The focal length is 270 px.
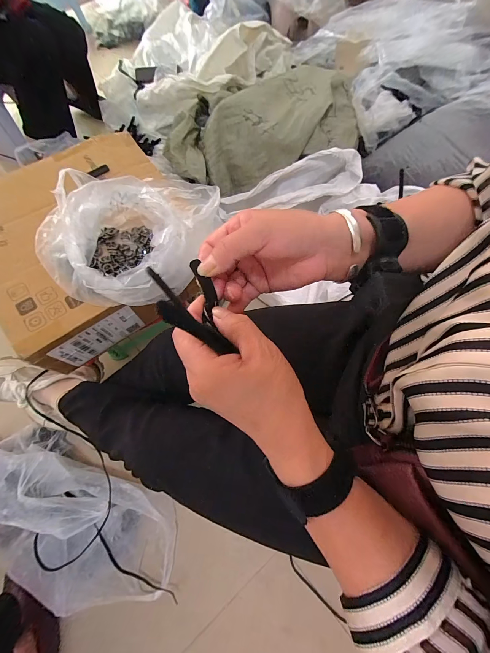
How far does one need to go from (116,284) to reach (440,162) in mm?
952

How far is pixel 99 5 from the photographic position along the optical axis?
1.17 m

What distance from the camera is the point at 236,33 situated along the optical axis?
0.73m

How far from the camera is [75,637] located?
53.4 cm

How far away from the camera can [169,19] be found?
3.294ft

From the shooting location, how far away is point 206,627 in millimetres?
556

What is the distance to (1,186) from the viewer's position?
20.77 inches

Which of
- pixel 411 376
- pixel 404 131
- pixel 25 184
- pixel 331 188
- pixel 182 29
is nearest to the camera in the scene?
pixel 411 376

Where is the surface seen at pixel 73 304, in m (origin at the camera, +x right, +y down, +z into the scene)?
(-0.288, -0.037, 0.453)

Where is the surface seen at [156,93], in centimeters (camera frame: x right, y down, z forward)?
(-27.5, -72.4, 83.9)

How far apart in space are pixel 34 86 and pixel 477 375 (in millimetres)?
1319

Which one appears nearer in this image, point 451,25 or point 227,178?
point 227,178

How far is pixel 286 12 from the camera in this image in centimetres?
105.3

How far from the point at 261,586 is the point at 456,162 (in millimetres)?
1197

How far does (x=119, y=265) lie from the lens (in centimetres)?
46.6

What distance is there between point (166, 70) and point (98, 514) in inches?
46.32

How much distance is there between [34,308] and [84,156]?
33.3 cm

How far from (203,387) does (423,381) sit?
0.14 meters

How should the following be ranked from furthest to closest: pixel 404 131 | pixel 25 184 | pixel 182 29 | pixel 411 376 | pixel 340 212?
pixel 182 29
pixel 404 131
pixel 25 184
pixel 340 212
pixel 411 376

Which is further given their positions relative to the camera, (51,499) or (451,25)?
(451,25)

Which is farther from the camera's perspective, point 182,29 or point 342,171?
point 182,29

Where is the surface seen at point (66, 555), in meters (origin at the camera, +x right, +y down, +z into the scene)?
(-0.352, 0.452, 0.533)

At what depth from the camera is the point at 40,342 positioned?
1.389ft
